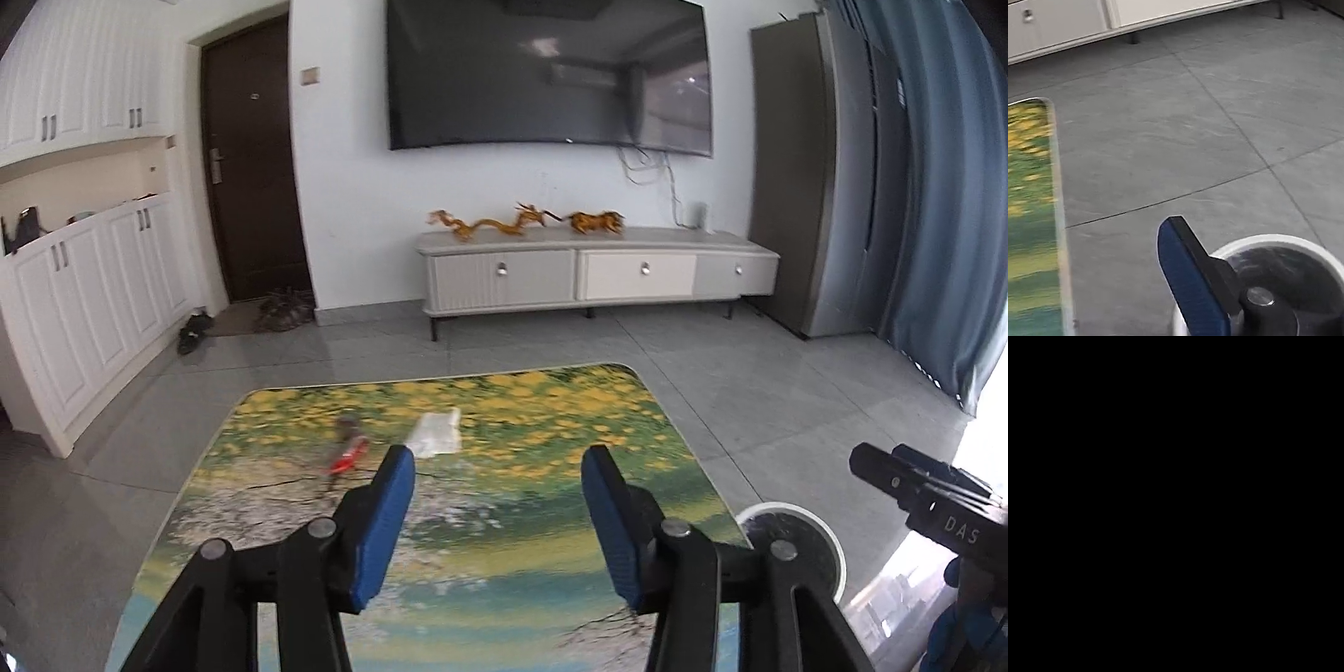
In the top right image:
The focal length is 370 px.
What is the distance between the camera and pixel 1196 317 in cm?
9.0

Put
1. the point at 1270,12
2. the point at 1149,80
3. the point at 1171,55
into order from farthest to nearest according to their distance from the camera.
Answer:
the point at 1270,12 > the point at 1171,55 > the point at 1149,80

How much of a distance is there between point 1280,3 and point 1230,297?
1.948 m

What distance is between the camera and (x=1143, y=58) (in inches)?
61.26

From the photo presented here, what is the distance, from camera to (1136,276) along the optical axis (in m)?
0.793

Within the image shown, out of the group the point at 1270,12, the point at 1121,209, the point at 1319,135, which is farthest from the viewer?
the point at 1270,12

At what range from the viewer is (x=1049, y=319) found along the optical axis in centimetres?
24.5

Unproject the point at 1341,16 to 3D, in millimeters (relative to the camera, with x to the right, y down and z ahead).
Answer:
(933, -721, 1719)

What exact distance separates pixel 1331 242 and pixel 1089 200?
2.069 feet

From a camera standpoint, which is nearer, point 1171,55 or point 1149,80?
point 1149,80

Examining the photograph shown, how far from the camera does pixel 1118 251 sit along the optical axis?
845mm

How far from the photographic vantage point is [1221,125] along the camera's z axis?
117.8 centimetres

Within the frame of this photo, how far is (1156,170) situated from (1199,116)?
0.284 metres

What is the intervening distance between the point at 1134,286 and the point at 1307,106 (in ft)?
2.699

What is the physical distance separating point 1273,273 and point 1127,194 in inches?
20.80

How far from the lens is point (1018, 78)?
1528 mm

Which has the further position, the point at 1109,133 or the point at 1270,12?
the point at 1270,12

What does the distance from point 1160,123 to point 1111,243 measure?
48.2 centimetres

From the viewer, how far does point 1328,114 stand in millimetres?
1170

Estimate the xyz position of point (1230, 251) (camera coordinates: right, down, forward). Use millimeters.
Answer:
(81, 116, 517)

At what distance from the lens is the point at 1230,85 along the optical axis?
4.413ft

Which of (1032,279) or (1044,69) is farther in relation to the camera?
(1044,69)

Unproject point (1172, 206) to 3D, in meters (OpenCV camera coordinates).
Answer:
(-0.008, 0.094, 0.943)
